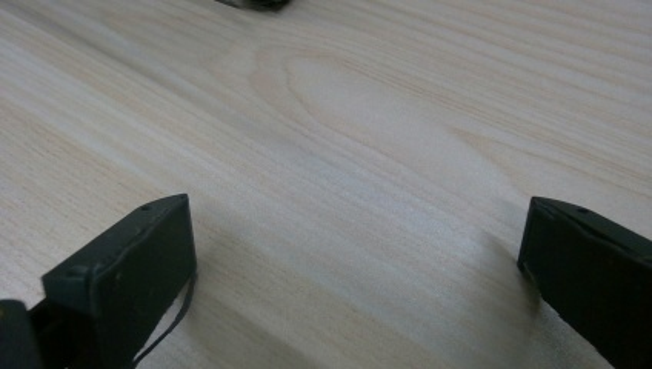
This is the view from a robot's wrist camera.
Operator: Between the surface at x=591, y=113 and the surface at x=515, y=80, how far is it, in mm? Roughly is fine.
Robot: Straight line: 29 millimetres.
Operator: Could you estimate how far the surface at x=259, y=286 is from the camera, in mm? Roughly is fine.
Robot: The depth is 96 millimetres.
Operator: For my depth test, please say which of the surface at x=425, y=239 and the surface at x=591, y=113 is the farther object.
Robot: the surface at x=591, y=113
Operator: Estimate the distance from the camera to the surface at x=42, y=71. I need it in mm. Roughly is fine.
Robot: Approximately 134 millimetres.
